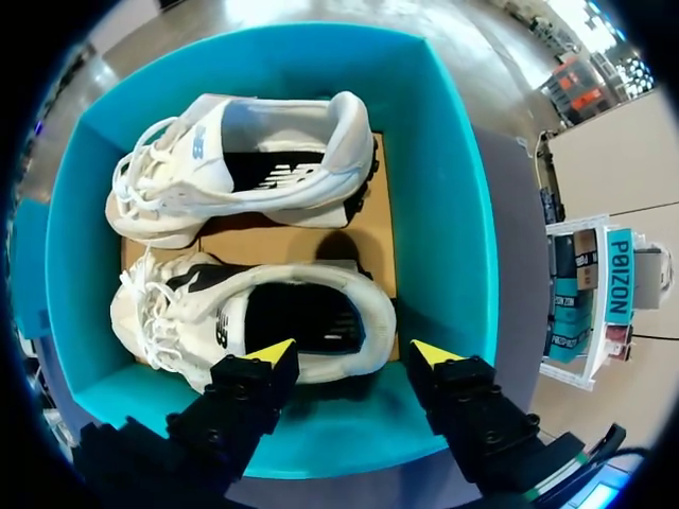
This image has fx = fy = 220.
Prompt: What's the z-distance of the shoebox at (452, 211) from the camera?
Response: About 0.129 metres from the camera.

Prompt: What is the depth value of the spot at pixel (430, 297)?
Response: It's 0.165 metres away.

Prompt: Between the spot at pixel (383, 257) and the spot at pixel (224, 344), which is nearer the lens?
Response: I'd say the spot at pixel (224, 344).

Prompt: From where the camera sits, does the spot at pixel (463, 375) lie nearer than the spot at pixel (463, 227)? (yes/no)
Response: yes

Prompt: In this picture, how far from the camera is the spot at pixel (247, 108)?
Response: Estimated at 0.122 metres.

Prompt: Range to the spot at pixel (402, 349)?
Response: 0.222 metres.

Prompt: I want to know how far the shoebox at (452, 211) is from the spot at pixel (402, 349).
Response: 0.157 metres or so.

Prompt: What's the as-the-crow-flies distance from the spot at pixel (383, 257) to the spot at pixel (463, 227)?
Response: Close to 0.117 metres.

